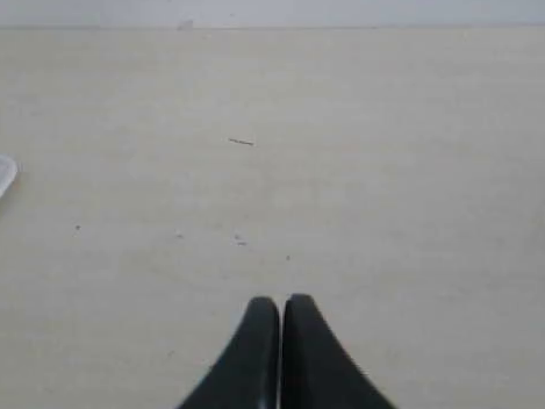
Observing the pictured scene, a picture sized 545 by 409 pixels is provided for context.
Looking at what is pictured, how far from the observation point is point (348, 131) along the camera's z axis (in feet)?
1.56

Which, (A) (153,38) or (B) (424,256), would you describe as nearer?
(B) (424,256)

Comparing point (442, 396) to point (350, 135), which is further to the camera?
point (350, 135)

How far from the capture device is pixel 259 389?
0.08 m

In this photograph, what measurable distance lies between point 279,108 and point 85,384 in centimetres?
29.5

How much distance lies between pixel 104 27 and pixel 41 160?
0.929ft

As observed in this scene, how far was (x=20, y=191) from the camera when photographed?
447 mm

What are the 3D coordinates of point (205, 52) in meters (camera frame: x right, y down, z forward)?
(-0.074, -0.167, 0.627)

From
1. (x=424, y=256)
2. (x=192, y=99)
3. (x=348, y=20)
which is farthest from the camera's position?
(x=348, y=20)

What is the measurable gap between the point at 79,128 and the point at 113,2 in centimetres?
23.4

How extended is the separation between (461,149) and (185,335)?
25.8cm

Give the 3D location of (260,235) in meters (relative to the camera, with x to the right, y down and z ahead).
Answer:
(-0.008, 0.021, 0.385)

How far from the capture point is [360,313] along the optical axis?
0.33 m

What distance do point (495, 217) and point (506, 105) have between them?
0.510 feet

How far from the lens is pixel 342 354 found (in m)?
0.09

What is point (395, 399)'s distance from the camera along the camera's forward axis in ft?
0.93

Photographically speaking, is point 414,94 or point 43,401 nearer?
point 43,401

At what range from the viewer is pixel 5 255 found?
392 mm

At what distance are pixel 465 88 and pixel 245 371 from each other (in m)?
0.49

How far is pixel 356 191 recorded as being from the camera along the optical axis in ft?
1.36

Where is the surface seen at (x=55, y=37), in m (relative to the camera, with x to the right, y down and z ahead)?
(-0.260, -0.200, 0.690)

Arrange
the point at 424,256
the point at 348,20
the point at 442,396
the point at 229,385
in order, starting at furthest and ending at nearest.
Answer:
the point at 348,20 → the point at 424,256 → the point at 442,396 → the point at 229,385

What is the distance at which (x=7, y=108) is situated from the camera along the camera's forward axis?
1.821 ft
